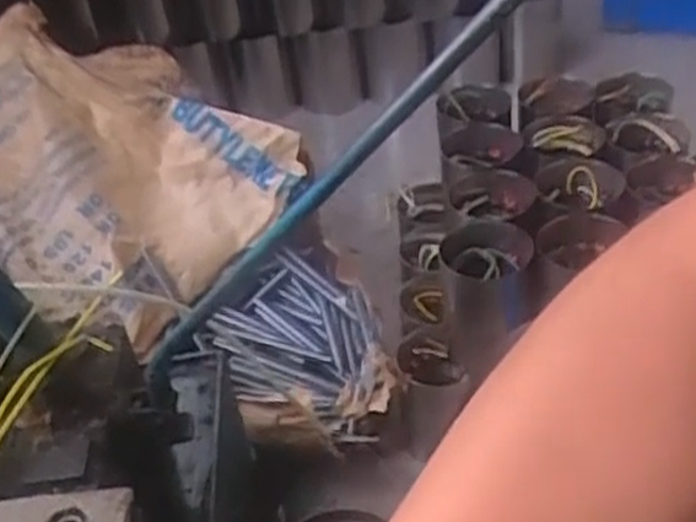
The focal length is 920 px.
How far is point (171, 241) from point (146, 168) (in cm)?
10.4

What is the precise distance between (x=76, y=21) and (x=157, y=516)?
1.201 m

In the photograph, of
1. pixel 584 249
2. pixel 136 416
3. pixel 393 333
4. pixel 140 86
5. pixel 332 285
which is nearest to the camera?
pixel 136 416

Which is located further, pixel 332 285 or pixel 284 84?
pixel 284 84

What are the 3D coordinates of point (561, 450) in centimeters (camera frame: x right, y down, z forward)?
(7.6, 6.8, 32.5)

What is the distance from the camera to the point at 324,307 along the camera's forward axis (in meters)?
1.075

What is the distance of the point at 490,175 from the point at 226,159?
305 millimetres

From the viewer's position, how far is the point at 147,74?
1.180 meters

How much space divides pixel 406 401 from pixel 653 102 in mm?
449

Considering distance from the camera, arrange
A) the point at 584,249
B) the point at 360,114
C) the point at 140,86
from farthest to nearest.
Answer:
the point at 360,114
the point at 140,86
the point at 584,249

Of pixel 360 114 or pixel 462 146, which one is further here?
pixel 360 114

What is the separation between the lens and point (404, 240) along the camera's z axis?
1147 mm

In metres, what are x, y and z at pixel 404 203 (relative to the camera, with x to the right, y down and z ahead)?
(0.072, -0.073, 1.162)

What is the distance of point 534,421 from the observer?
33.6cm

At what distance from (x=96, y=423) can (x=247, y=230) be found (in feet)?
1.410

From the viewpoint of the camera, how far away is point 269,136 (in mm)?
1054

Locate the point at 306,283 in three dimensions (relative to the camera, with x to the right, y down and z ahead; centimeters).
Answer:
(-4.9, 2.7, 110.1)

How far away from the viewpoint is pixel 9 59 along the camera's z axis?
1.095 meters

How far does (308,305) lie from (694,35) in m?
1.052

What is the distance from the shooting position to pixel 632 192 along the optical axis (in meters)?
0.937

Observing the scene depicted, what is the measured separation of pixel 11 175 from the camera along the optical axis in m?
1.054

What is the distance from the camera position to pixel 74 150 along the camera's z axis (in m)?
1.043

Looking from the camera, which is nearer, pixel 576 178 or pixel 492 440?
pixel 492 440
